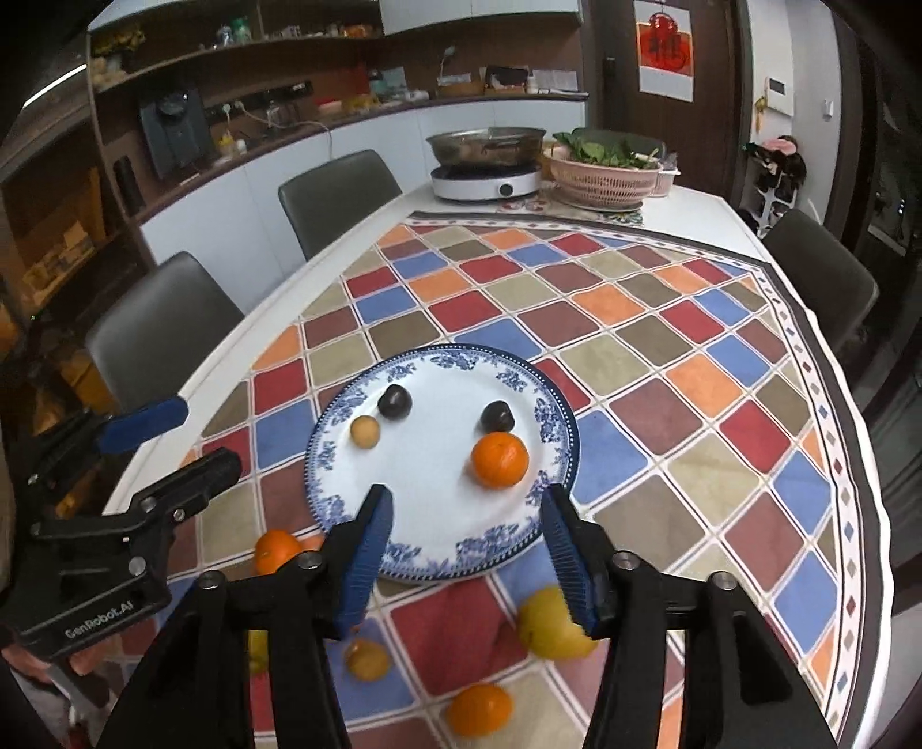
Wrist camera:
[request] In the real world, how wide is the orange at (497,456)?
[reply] 3.8 centimetres.
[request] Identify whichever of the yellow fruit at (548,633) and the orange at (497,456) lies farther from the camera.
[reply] The orange.
